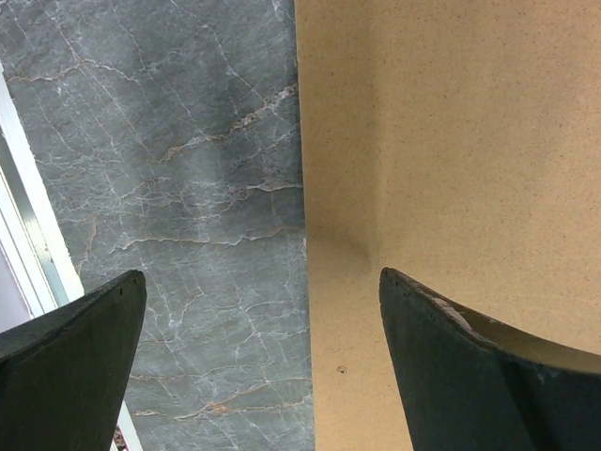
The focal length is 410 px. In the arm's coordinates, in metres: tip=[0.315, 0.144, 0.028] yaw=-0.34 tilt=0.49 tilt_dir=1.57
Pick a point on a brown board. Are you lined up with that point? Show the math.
Brown board: at (479, 102)
Going straight down, the gripper lands at: (269, 253)
Offset right in the picture ~ 0.070 m
Offset up in the picture ~ 0.061 m
Picture right, in the arm's axes = (cos(yaw), sin(yaw)) = (cos(-0.34), sin(-0.34)) = (0.943, -0.333)
Picture up, in the arm's axes = (-sin(yaw), cos(yaw)) = (0.333, 0.943)
Move = offset right * picture right + offset up * picture up = 0.070 * (0.943, -0.333) + 0.061 * (0.333, 0.943) = (0.086, 0.034) m
Goal = tip + move = (0.315, 0.144) + (0.086, 0.034) = (0.401, 0.178) m
Distance to move = sqrt(0.086**2 + 0.034**2) = 0.092 m
Lined up (within 0.02 m)? 0.092 >= 0.02, so no
